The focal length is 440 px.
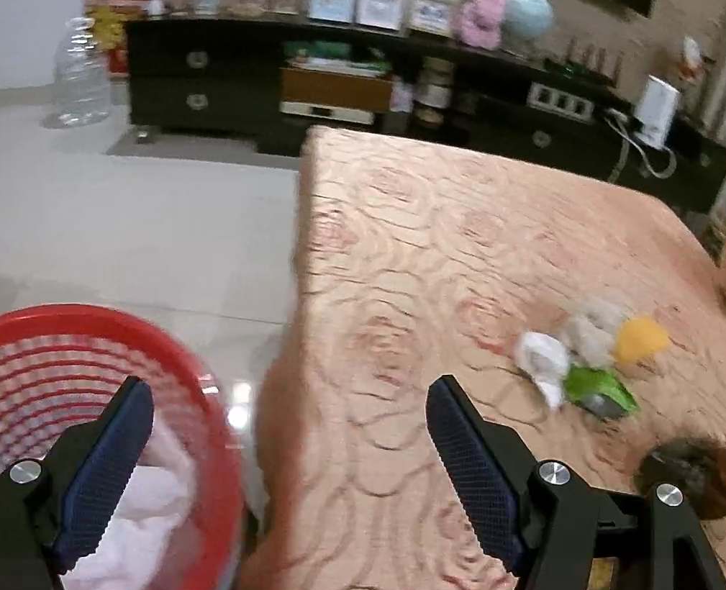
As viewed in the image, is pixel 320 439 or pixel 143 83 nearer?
pixel 320 439

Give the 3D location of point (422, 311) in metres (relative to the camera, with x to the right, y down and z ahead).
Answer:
(0.049, 0.014, 0.362)

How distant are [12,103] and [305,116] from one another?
59.65 inches

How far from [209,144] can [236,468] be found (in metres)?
1.416

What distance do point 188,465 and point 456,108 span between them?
4.716 ft

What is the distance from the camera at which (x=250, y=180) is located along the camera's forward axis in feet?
4.065

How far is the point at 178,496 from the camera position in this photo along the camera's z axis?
0.211m

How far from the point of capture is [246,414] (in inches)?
27.71

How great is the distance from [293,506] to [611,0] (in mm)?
2101

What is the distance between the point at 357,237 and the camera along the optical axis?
0.421m

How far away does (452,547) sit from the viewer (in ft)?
0.725

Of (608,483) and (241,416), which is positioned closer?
(608,483)

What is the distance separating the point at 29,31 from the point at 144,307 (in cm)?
163.5

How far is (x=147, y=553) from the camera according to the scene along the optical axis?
19.1 centimetres

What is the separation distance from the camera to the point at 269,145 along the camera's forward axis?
136.5 centimetres

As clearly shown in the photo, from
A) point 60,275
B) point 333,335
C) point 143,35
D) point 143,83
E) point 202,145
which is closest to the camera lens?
point 333,335

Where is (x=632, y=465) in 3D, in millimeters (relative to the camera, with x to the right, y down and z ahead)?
(214, 131, 280)

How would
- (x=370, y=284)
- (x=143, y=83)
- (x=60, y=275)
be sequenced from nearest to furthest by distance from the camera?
(x=370, y=284) → (x=60, y=275) → (x=143, y=83)

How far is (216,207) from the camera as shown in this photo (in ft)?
3.666

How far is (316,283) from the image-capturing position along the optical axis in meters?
0.361

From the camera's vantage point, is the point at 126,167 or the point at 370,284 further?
the point at 126,167

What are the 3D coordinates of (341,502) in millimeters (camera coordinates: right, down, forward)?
(-8, 117, 231)

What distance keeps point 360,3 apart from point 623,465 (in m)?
1.333
